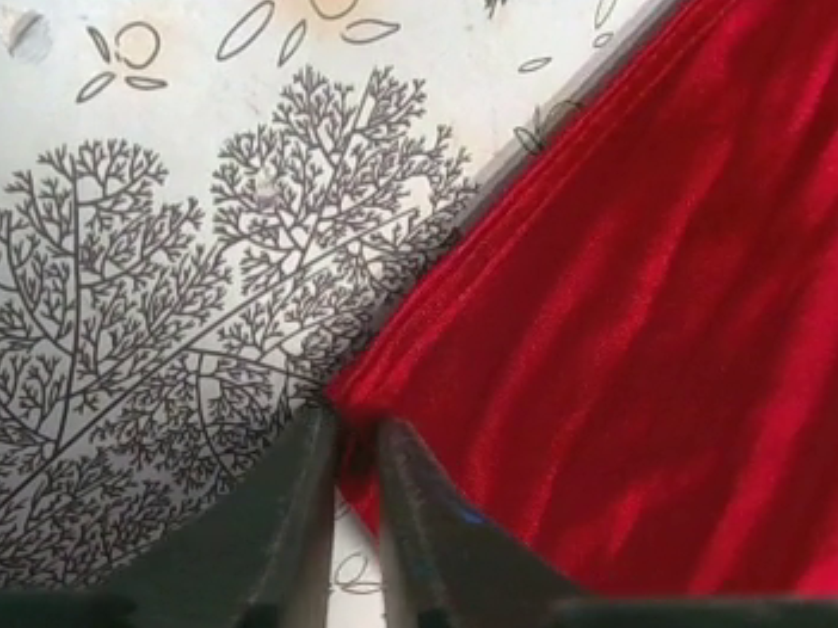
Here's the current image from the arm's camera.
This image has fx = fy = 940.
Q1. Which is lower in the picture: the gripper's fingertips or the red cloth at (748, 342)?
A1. The gripper's fingertips.

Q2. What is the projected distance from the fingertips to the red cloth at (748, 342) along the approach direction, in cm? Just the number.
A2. 5.0

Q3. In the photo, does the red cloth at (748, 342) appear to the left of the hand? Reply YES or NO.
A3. NO.

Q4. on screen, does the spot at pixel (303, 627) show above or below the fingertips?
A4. Below.

